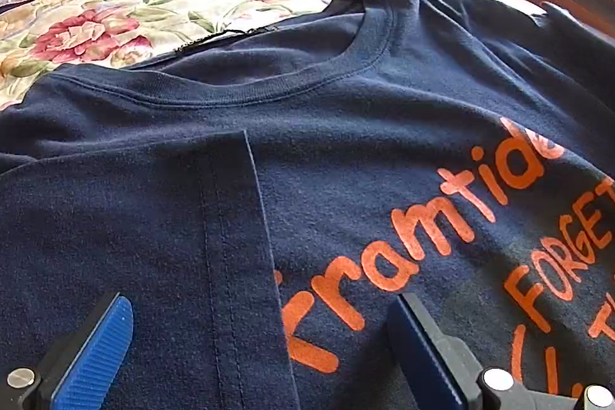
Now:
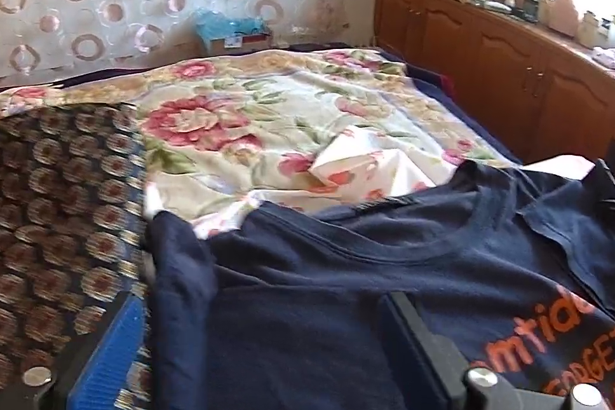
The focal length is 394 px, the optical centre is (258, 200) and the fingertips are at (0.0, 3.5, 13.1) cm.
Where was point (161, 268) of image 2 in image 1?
out of view
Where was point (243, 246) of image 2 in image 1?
[19, 120]
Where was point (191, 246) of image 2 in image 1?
out of view
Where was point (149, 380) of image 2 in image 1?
out of view
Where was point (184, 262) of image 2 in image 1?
out of view
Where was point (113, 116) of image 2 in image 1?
out of view
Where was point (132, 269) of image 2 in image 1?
out of view
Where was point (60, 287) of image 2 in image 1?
out of view
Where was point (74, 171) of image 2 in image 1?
out of view
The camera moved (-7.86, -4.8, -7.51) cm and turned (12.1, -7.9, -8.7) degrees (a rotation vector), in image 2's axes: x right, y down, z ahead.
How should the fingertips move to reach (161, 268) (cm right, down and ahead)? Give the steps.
Same point in image 1: out of view, so can't triangulate
Estimated depth: about 17.7 cm
Right of the camera = (x - centre x) * depth / focal length = (161 - 258) * 17.7 / 394 = -4.4 cm
Down from the camera = (y - centre y) * depth / focal length = (268 - 200) * 17.7 / 394 = 3.1 cm
Offset = (right, down, depth) - fingertips = (-4.4, 3.1, 17.7) - (0.0, 3.5, 13.1) = (-4.4, -0.4, 4.6) cm
If I closed now, would that point be between the fingertips? no
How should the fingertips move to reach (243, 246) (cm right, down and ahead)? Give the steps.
Same point in image 1: (19, 120)
Lens distortion: too large to triangulate
Estimated depth: about 26.0 cm
Right of the camera = (x - centre x) * depth / focal length = (243 - 258) * 26.0 / 394 = -1.0 cm
Down from the camera = (y - centre y) * depth / focal length = (246 - 200) * 26.0 / 394 = 3.0 cm
Offset = (right, down, depth) - fingertips = (-1.0, 3.0, 26.0) - (0.0, 3.5, 13.1) = (-1.0, -0.5, 12.9) cm
If I closed now, would that point be between the fingertips? no
